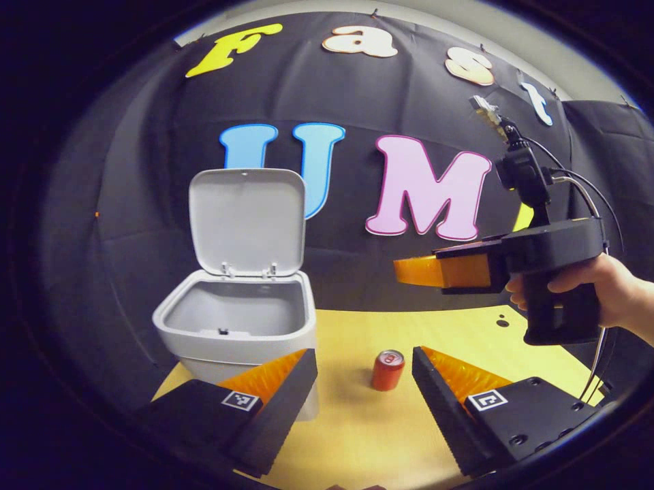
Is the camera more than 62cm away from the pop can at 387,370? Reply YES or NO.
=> NO
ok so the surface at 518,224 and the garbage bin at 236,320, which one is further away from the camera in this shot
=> the surface at 518,224
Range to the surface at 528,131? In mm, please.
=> 417mm
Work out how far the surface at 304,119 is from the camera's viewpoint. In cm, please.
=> 47.7cm
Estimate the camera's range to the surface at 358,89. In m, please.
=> 0.441m
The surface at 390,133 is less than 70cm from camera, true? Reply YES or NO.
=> YES
